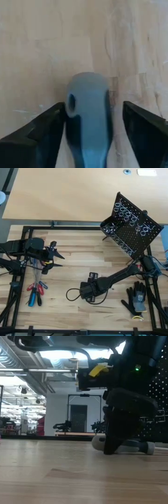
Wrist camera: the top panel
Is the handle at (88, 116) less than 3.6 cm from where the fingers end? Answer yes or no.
Yes

